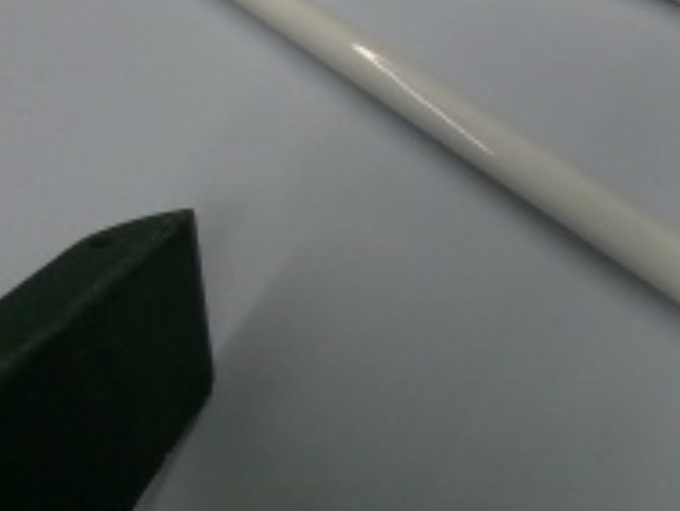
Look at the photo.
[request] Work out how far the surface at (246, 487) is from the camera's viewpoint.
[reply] 101 millimetres.
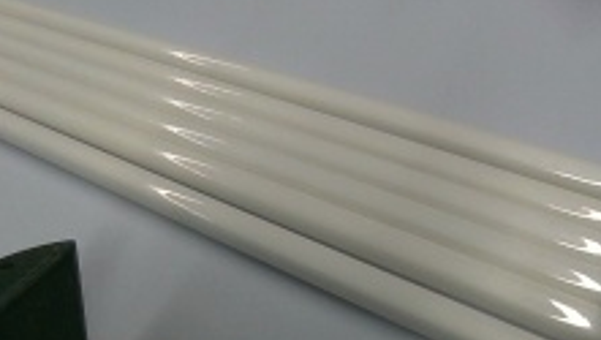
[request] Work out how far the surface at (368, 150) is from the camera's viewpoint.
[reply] 120 millimetres.
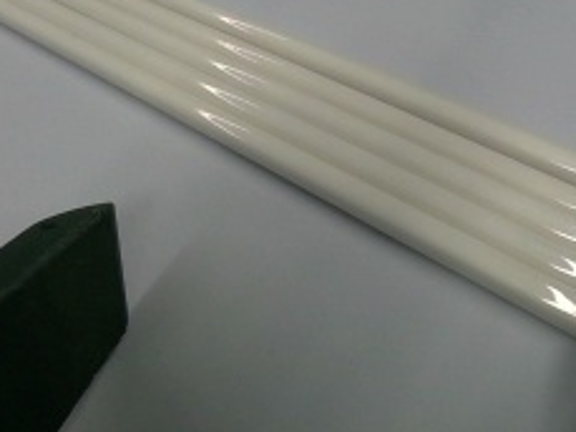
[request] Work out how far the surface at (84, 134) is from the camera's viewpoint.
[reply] 122 millimetres.
